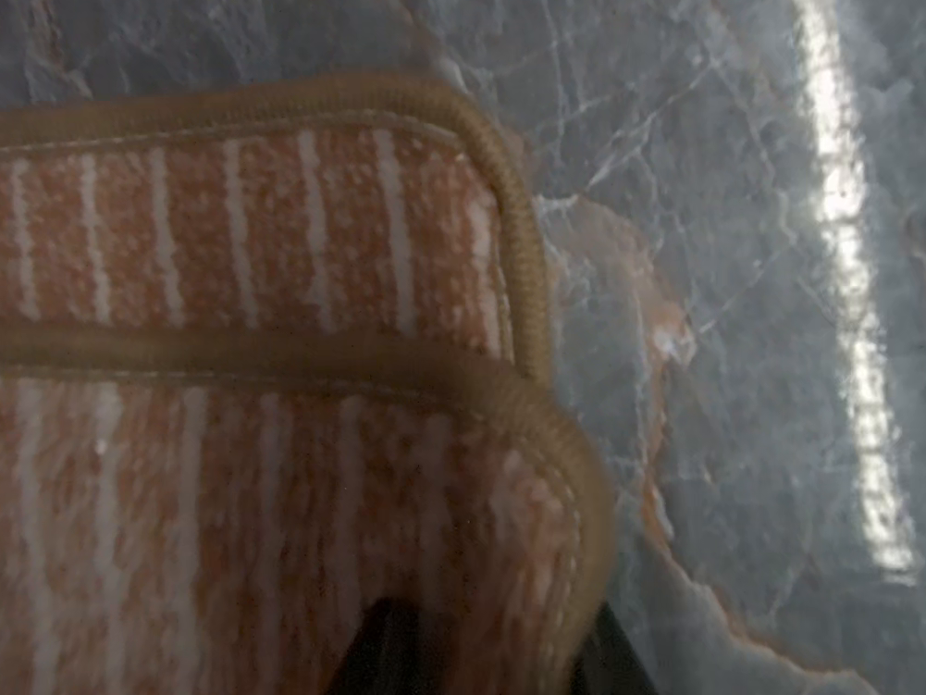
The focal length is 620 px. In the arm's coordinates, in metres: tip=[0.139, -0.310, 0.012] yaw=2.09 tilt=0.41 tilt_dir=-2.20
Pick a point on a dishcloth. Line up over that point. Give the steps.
Dishcloth: at (89, 491)
Where the gripper would land: (490, 625)
Error right in the image ≈ -0.066 m
Error up in the image ≈ 0.017 m
Image right, in the arm's axes = (cos(yaw), sin(yaw)) = (cos(2.09), sin(2.09)) = (-0.496, 0.868)
Image up, in the arm's axes = (-sin(yaw), cos(yaw)) = (-0.868, -0.496)
Move = error right × image right + error up × image up = -0.066 × (-0.496, 0.868) + 0.017 × (-0.868, -0.496) = (0.018, -0.066) m
Goal = tip + move = (0.139, -0.310) + (0.018, -0.066) = (0.157, -0.376) m
Distance to move = √(0.018² + (-0.066)²) = 0.068 m
Already lined up (within 0.02 m)? 0.068 ≥ 0.02, so no
